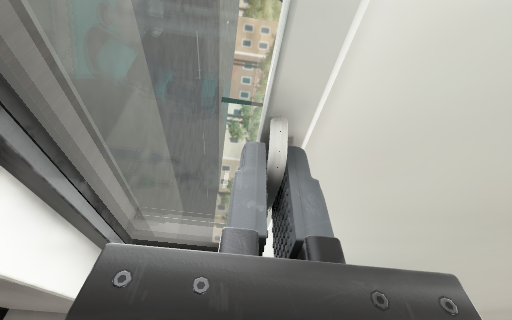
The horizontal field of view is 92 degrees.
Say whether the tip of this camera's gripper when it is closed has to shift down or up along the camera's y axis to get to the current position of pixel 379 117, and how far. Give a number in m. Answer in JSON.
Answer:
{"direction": "up", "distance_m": 0.027}

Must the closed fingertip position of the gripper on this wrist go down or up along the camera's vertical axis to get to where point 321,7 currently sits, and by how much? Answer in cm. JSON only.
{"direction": "up", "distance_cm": 5.3}

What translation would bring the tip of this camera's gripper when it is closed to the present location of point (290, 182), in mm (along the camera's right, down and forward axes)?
(7, 2, -32)

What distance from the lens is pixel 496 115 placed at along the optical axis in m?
0.116

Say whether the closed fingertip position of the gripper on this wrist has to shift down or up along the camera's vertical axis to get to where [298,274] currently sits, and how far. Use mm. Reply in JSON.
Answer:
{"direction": "down", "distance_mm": 22}

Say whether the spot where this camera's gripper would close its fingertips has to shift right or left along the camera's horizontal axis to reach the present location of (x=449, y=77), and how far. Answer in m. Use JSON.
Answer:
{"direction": "right", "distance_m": 0.072}

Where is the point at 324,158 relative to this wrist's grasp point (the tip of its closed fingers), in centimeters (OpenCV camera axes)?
(3.4, -0.7, 1.8)

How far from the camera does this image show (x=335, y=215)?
0.209m

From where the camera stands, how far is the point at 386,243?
0.827ft

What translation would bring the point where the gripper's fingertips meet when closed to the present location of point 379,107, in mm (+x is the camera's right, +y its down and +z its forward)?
(51, -31, -15)

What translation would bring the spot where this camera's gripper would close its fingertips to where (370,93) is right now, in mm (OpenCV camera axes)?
(44, -36, -21)

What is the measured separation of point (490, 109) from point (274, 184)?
0.342ft

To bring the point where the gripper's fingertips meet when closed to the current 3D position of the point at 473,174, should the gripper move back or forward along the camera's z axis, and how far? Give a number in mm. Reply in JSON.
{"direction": "forward", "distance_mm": 21}

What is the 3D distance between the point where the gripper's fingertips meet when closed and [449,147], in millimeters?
99

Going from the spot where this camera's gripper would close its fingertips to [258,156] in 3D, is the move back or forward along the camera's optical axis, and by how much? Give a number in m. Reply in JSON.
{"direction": "back", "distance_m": 0.022}

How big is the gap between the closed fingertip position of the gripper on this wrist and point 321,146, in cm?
3.5

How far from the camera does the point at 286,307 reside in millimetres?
57

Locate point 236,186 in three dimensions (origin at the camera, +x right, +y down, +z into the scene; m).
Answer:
(-0.007, 0.010, 0.093)

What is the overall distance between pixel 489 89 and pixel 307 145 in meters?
0.081

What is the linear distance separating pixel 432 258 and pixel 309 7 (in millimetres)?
314
